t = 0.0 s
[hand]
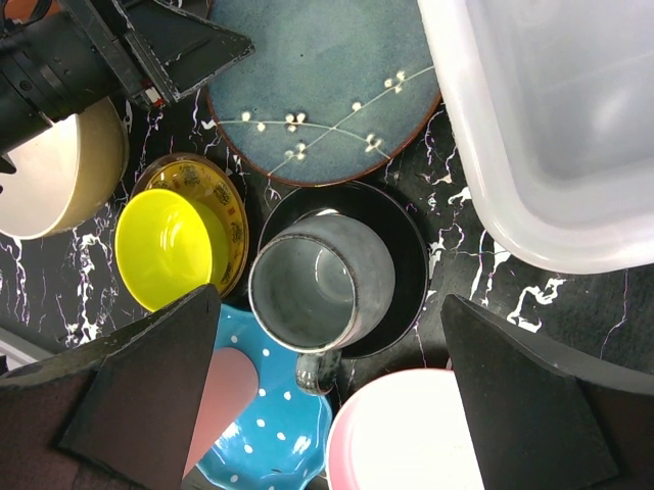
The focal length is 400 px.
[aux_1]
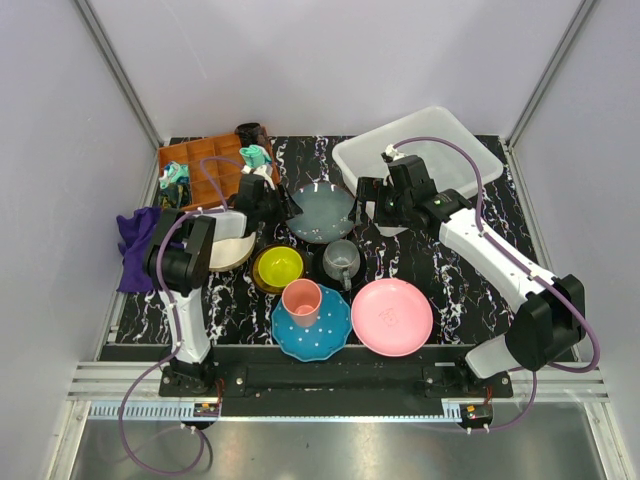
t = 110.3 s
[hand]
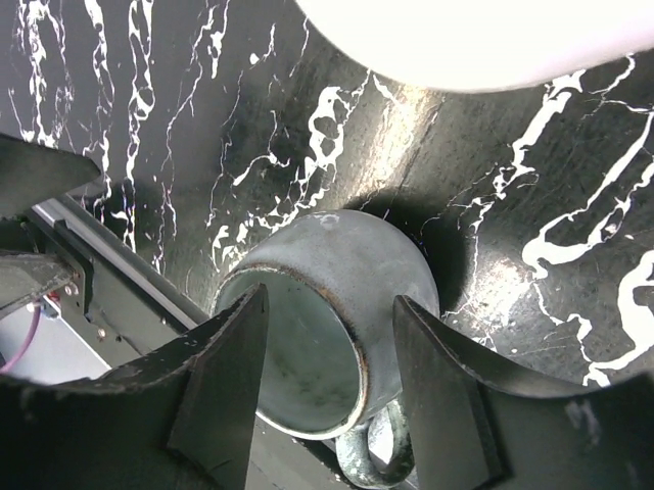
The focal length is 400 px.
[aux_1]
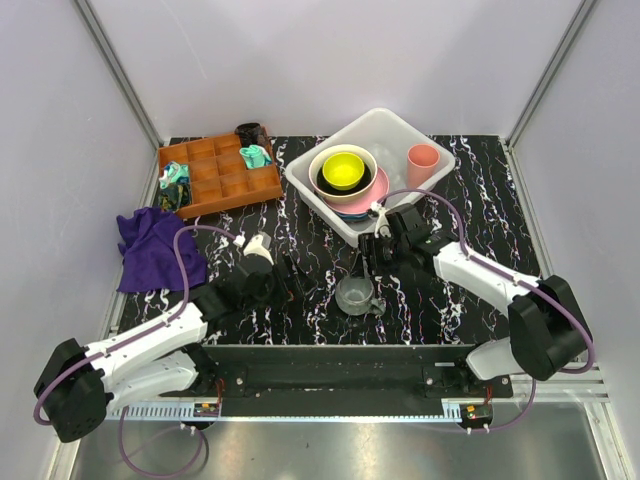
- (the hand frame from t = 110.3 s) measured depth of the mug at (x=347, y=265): 6.1 inches.
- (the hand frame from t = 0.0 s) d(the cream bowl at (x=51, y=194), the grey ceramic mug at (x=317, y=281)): 12.0 inches.
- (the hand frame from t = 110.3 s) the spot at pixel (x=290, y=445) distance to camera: 12.3 inches.
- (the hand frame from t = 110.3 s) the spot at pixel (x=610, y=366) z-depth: 7.1 inches.
